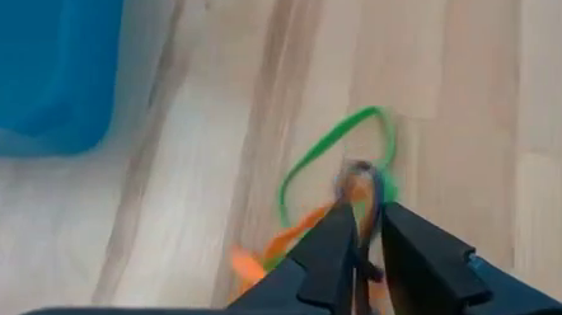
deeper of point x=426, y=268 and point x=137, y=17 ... Point x=137, y=17.
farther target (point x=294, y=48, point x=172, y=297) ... Point x=294, y=48.
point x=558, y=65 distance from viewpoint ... 22 cm.
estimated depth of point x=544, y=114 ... 21 cm.
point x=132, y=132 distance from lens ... 19 cm.
